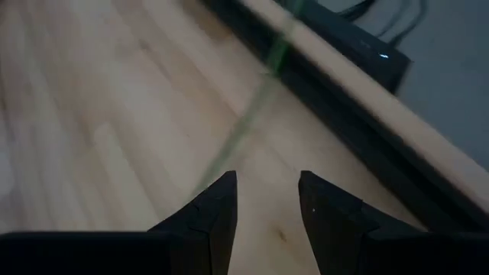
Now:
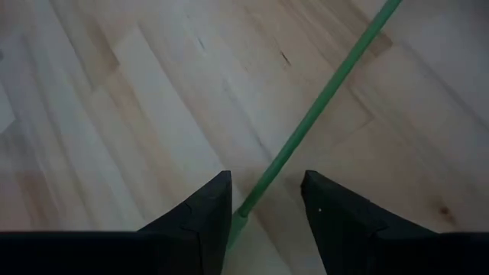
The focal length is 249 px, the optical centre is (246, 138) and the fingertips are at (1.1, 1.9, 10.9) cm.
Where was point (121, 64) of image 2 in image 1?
[96, 144]
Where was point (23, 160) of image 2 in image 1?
[16, 218]
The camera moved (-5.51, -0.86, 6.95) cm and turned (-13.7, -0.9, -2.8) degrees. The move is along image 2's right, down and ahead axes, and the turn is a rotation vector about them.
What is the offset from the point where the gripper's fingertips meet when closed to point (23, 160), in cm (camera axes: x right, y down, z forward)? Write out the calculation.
Same point in image 1: (16, 218)
Lens distortion: small
With the camera's turn undone = (16, 218) rotated by (13.7, 0.9, 2.8) degrees = (30, 145)
Disparity in y = 145 − 160 = -15 px
Pixels from centre = 145 − 138 = 7 px
Depth = (focal length × move down − pixels from centre × move ahead) ÷ disparity = (249 × (-0.86) − 7 × 6.95) ÷ (-15) = (-214.14 − 48.65) ÷ (-15) = -262.79 ÷ (-15) = 17.5 cm
Right of the camera ≈ -16.0 cm
Down from the camera ≈ 1.6 cm
From the fingertips = (right, down, depth) − fingertips = (-16.0, 1.6, 17.5) − (1.1, 1.9, 10.9) = (-17.1, -0.3, 6.6) cm
Is that point where the fingertips would close? no
